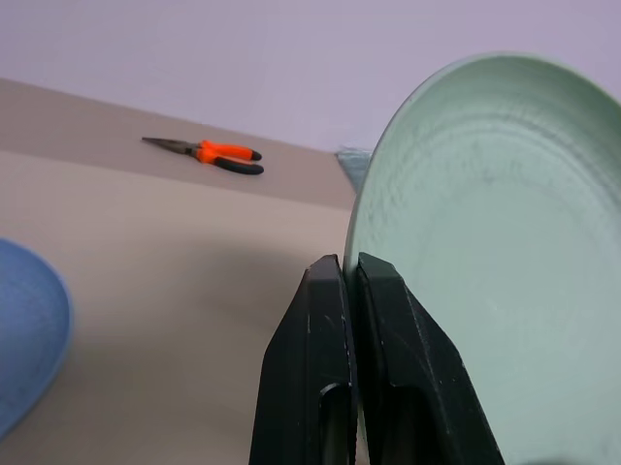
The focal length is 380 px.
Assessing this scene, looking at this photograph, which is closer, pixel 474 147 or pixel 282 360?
pixel 282 360

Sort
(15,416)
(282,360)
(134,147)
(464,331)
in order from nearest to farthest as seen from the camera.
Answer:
1. (282,360)
2. (464,331)
3. (15,416)
4. (134,147)

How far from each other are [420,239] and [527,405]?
7.2 centimetres

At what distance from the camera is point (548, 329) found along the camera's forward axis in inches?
5.75

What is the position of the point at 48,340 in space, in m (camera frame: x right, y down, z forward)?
(-0.160, 0.065, 0.230)

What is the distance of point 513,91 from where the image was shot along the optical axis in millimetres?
151

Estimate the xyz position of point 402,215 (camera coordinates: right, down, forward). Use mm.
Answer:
(30, -6, 127)

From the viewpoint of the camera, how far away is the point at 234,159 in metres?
0.522

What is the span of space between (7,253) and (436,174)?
0.289m

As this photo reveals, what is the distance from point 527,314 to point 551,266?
26 millimetres

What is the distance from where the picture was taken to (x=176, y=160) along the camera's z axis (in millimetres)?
484

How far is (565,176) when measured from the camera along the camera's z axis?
0.551 ft

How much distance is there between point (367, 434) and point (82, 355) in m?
0.234

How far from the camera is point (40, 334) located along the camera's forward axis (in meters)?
0.233

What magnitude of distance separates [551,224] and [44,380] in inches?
10.68

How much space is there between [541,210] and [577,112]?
0.152ft

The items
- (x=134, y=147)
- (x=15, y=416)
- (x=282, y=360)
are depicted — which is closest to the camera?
(x=282, y=360)

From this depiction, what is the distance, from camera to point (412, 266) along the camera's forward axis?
0.127 metres

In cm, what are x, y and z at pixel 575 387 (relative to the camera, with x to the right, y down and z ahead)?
(10.2, 6.0, 14.6)

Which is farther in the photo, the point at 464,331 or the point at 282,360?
the point at 464,331

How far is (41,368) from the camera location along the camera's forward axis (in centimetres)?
21.7

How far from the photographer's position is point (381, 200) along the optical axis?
122mm

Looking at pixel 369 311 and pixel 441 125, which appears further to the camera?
pixel 441 125
